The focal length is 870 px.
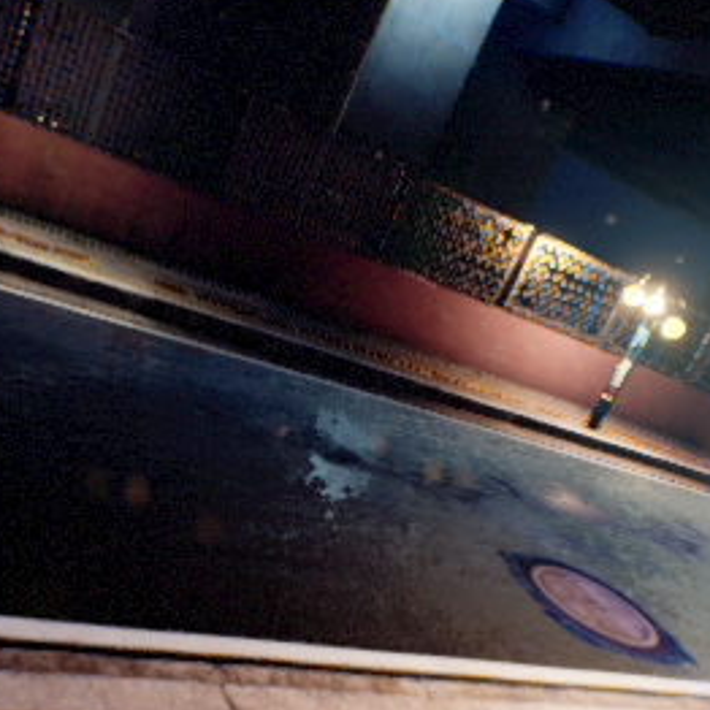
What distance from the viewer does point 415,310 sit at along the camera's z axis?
13147 millimetres

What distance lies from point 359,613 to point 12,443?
7.35 feet

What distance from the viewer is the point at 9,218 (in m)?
9.83

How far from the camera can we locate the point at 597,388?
51.0 feet

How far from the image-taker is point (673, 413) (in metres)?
16.7

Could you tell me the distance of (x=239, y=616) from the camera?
164 inches

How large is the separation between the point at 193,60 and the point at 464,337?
5533mm

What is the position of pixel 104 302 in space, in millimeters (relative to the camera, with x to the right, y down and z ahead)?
(-2577, -478, 8872)

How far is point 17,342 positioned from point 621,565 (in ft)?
18.5

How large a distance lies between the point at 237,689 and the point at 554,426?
390 inches

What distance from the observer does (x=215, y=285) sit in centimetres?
1132

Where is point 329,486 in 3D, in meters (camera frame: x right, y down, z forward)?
(-0.21, 1.05, 6.58)

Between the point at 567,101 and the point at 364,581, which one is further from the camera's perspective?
the point at 567,101

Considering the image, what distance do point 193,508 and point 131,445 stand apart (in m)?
0.79

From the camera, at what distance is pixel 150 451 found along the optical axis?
5.70m

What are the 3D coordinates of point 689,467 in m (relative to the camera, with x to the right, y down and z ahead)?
(5.43, 1.95, 14.38)

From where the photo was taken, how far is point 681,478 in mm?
14262

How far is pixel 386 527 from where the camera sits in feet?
20.6

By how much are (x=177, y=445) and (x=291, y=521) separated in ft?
3.40
